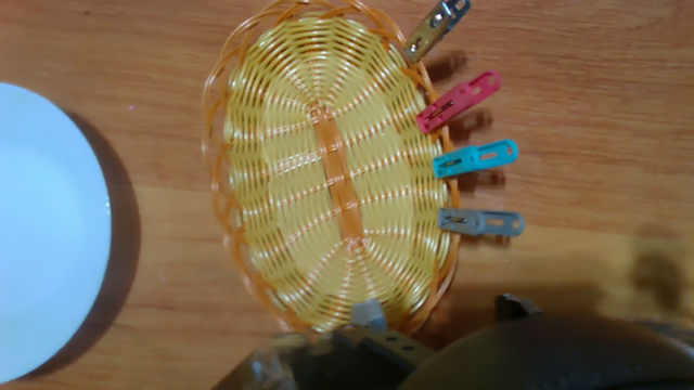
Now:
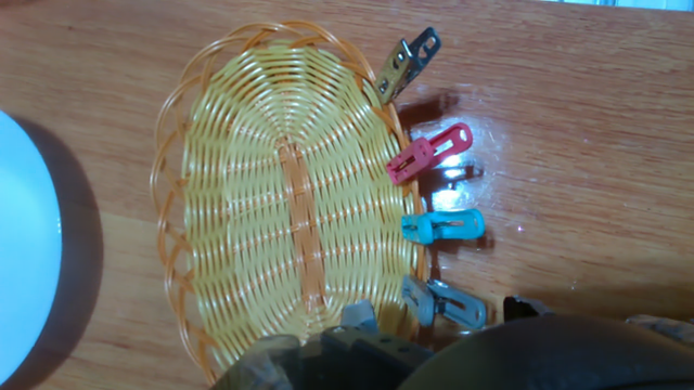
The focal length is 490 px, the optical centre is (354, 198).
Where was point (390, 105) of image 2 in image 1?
[420, 63]
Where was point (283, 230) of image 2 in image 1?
[320, 185]
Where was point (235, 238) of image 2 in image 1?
[276, 196]
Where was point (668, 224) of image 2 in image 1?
[644, 151]
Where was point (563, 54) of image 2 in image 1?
[549, 17]
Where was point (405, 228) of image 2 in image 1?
[440, 166]
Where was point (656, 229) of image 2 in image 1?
[635, 156]
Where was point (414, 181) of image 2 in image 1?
[445, 126]
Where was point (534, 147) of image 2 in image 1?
[532, 97]
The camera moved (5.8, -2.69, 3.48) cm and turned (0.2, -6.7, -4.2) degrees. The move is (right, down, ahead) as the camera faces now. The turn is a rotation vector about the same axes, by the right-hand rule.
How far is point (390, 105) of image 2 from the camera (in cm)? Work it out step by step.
In image 1: (420, 63)
Lens distortion: small
With the camera's turn undone = (420, 63) rotated by (-0.2, 6.7, 4.2) degrees = (489, 69)
Parallax in x = 489 - 390 = 99 px
Pixels from centre = 489 - 354 = 135 px
Depth = (focal length * move right - pixels from centre * move ahead) / parallax = (490 * 5.8 - 135 * 3.48) / 99 = (2842 - 469.8) / 99 = 2372.2 / 99 = 24.0 cm
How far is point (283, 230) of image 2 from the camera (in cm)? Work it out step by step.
In image 1: (320, 185)
Lens distortion: small
With the camera's turn undone = (320, 185) rotated by (-0.2, 6.7, 4.2) degrees = (378, 186)
Parallax in x = 378 - 283 = 95 px
Pixels from centre = 378 - 354 = 24 px
Depth = (focal length * move right - pixels from centre * move ahead) / parallax = (490 * 5.8 - 24 * 3.48) / 95 = (2842 - 83.52) / 95 = 2758.48 / 95 = 29.0 cm
